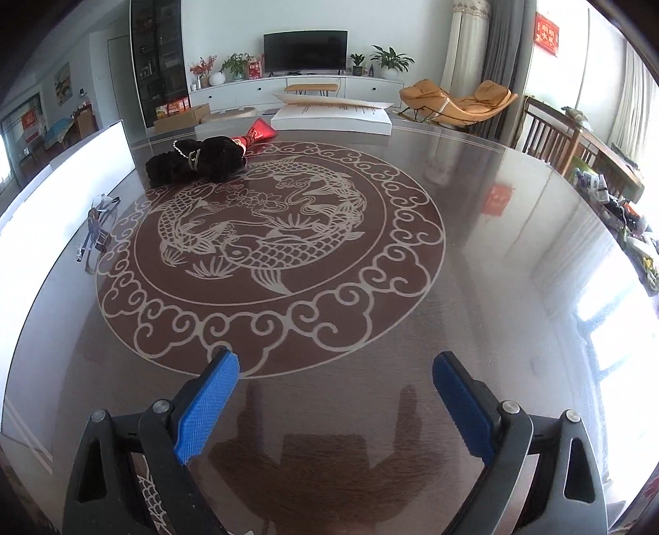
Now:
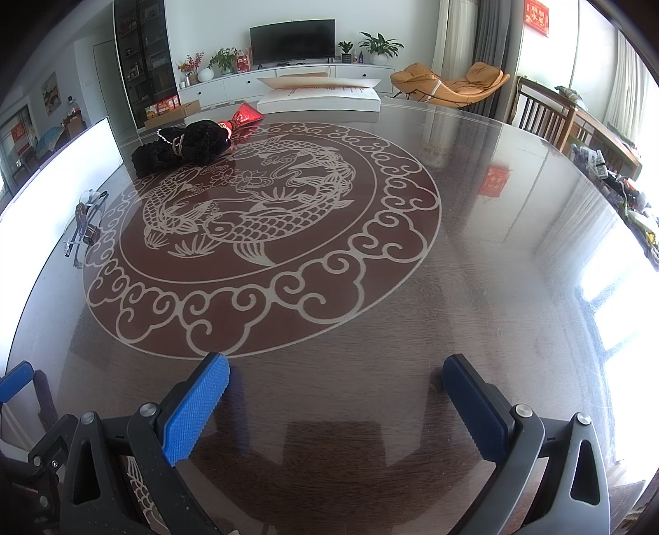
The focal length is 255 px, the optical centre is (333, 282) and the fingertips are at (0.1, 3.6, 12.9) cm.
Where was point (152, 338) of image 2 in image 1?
[172, 355]
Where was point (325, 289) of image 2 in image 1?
[338, 319]
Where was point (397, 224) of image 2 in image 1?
[404, 259]
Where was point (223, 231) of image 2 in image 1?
[241, 255]
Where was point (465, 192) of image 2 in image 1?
[467, 220]
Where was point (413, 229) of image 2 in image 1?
[419, 264]
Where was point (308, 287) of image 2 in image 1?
[322, 317]
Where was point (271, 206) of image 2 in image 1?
[286, 233]
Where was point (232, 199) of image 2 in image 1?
[248, 222]
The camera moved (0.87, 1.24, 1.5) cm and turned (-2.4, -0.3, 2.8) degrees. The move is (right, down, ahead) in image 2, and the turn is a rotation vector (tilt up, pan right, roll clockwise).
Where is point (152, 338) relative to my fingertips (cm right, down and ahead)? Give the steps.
Match in image 1: (172, 355)
Lens distortion: too large to triangulate
Depth ≈ 12.1 cm
Right of the camera ≈ -10.8 cm
Down from the camera ≈ 3.3 cm
Offset = (right, down, depth) - fingertips = (-10.8, 3.3, 12.1) - (0.1, 3.6, 12.9) = (-10.9, -0.3, -0.8) cm
Would closing now pinch that exact spot? no
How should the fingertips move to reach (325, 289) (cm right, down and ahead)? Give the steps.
Match in image 1: (338, 319)
Lens distortion: small
With the camera's turn undone = (338, 319) rotated by (2.4, 0.3, -2.8) degrees = (341, 308)
Parallax in y = 308 - 289 = 19 px
Pixels from centre = 308 - 282 = 26 px
Depth = (focal length * move down - pixels from centre * move ahead) / parallax = (255 * 1.24 - 26 * 1.5) / 19 = (316.2 - 39) / 19 = 277.2 / 19 = 14.6 cm
Right of the camera = (x - centre x) * depth / focal length = (325 - 333) * 14.6 / 255 = -0.5 cm
Down from the camera = (y - centre y) * depth / focal length = (289 - 282) * 14.6 / 255 = 0.4 cm
Offset = (right, down, depth) - fingertips = (-0.5, 0.4, 14.6) - (0.1, 3.6, 12.9) = (-0.6, -3.2, 1.7) cm
Would closing now pinch that exact spot? no
